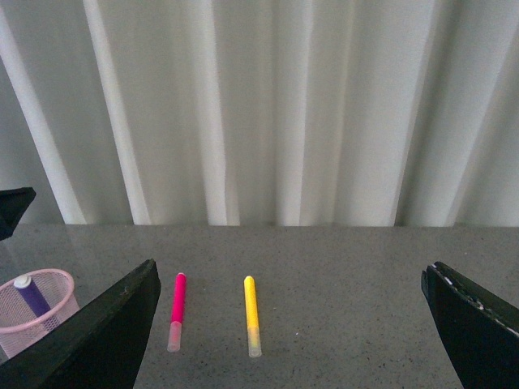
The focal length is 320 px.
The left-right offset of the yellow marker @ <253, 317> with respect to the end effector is 1.7 cm to the left.
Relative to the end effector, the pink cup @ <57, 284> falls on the left.
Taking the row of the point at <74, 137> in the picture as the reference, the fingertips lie below it.
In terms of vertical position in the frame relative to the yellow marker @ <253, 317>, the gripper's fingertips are further up.
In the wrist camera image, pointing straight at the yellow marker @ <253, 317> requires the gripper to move down.
